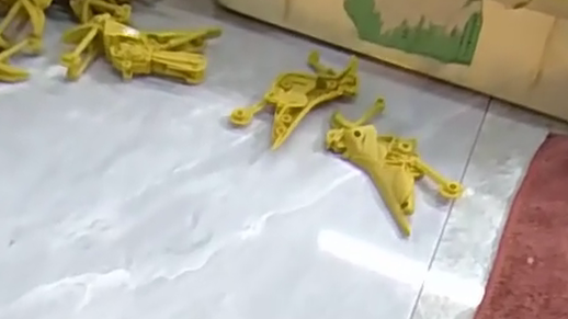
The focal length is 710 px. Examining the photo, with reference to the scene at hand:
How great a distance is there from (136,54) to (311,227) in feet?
0.58

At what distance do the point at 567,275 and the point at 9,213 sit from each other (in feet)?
1.00

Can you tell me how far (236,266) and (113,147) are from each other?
121 millimetres

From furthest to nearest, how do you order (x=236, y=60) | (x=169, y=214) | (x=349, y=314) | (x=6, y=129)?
(x=236, y=60) → (x=6, y=129) → (x=169, y=214) → (x=349, y=314)

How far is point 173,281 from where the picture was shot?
371 millimetres

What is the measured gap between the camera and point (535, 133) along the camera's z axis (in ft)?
1.53

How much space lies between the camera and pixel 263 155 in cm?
44.2

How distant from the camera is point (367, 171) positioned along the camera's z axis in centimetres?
43.1

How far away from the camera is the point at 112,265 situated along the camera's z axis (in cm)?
37.6

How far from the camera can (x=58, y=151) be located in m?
0.44

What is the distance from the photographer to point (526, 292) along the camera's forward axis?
36.9 centimetres

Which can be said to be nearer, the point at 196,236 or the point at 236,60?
the point at 196,236

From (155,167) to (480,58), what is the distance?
0.22m

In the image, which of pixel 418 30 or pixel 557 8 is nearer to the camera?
pixel 557 8

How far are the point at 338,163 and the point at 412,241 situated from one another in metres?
0.07

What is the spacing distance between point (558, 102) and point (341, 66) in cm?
14.4

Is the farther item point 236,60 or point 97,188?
point 236,60

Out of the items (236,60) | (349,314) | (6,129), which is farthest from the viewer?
(236,60)

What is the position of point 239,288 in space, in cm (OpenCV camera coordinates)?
(-2.3, 6.7, 36.9)

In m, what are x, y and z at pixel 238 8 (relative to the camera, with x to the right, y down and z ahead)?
(-0.035, -0.116, 0.549)

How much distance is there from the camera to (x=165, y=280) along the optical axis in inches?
14.61

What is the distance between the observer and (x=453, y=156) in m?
0.45

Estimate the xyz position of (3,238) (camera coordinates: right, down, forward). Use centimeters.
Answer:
(-15.2, 4.3, 38.5)
